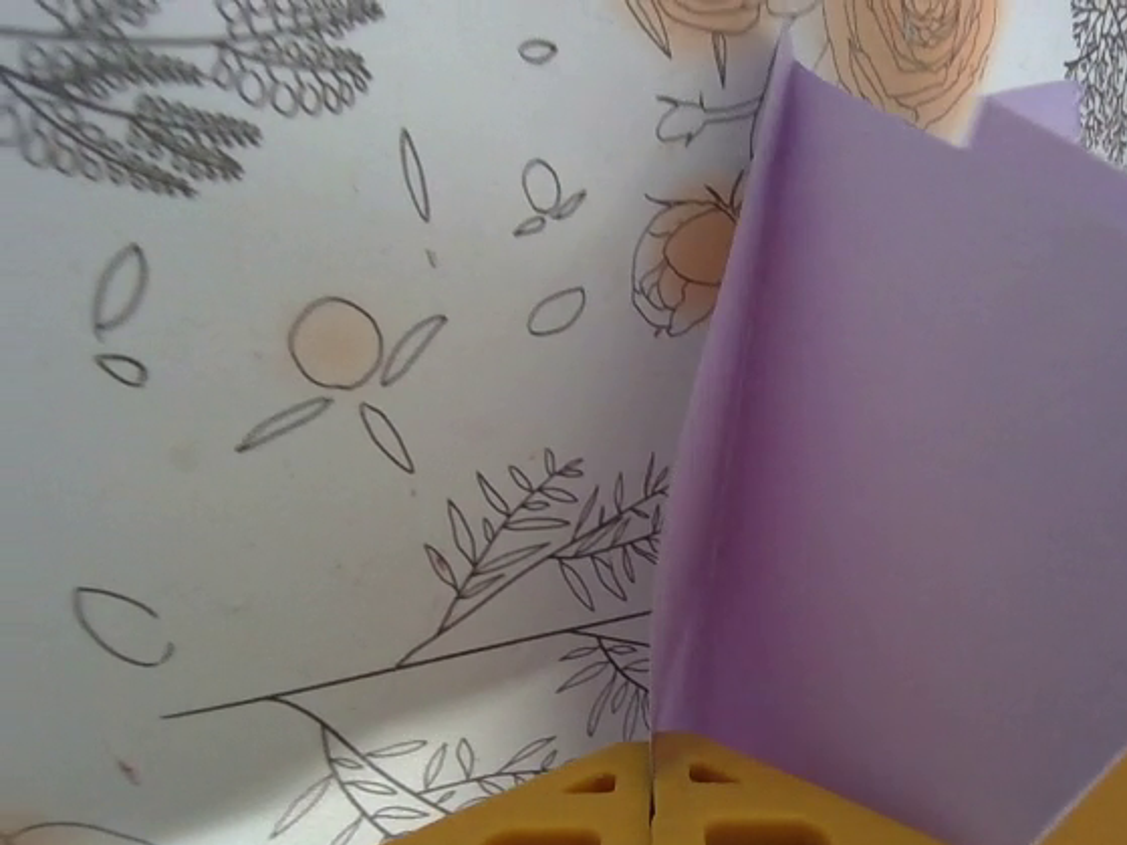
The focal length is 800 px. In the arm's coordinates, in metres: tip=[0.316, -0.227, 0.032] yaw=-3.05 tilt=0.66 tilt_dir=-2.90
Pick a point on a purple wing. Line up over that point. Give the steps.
Purple wing: at (970, 507)
Going straight down, the gripper lands at: (551, 690)
Error right in the image ≈ 0.019 m
Error up in the image ≈ 0.037 m
Image right, in the arm's axes = (cos(yaw), sin(yaw)) = (cos(-3.05), sin(-3.05)) = (-0.996, -0.091)
Image up, in the arm's axes = (-sin(yaw), cos(yaw)) = (0.091, -0.996)
Move = error right × image right + error up × image up = 0.019 × (-0.996, -0.091) + 0.037 × (0.091, -0.996) = (-0.016, -0.039) m
Goal = tip + move = (0.316, -0.227) + (-0.016, -0.039) = (0.300, -0.266) m
Distance to move = √((-0.016)² + (-0.039)²) = 0.042 m
Lined up before moving (within 0.02 m)? 0.042 ≥ 0.02, so no
